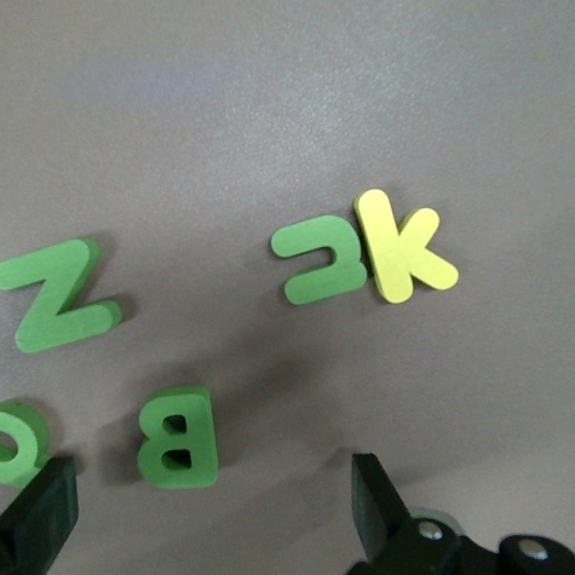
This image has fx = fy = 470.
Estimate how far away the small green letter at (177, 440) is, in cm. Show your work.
Real span ≈ 3.3 cm
Edges: (177, 387), (177, 488)
Span in pixels = 488 − 387 = 101 px
Distance = focal length × real span ÷ span in pixels = 470 × 3.3 ÷ 101 = 15.4 cm
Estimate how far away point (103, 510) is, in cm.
15.8
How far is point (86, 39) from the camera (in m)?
0.13
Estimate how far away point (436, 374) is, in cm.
14.6
